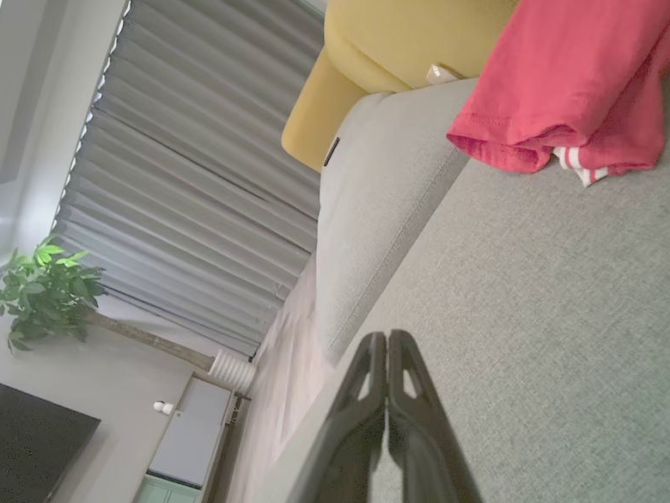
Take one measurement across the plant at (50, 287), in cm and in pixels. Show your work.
Physical size ≈ 80.0 cm
Endpoints: (23, 351), (66, 252)
Apparent size = √((66 - 23)² + (351 - 252)²) = 108 px
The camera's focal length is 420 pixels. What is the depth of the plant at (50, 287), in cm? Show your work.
Depth = focal length · physical size / apparent size = 420 · 80.0 / 108 = 311.1 cm
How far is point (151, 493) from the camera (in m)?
2.23
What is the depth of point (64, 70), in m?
3.12
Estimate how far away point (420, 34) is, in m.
0.77
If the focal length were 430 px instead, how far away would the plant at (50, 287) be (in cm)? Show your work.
Depth = focal length · physical size / apparent size = 430 · 80.0 / 108 = 318.5 cm
